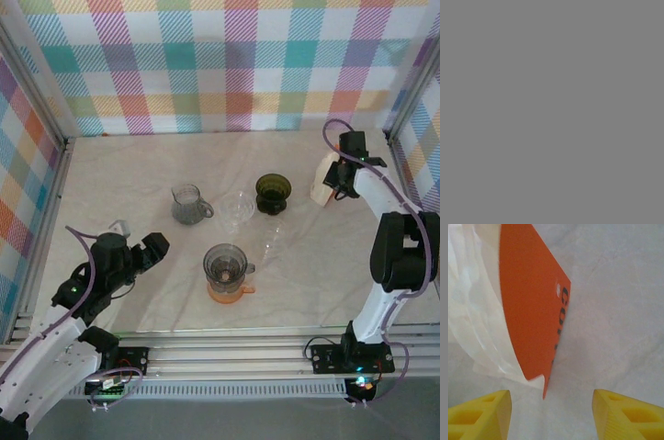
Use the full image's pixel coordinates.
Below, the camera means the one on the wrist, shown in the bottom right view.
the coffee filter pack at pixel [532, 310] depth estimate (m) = 0.107
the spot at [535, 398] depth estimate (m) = 0.197
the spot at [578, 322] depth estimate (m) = 0.200
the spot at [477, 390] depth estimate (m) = 0.203
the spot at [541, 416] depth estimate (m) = 0.195
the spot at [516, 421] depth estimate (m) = 0.196
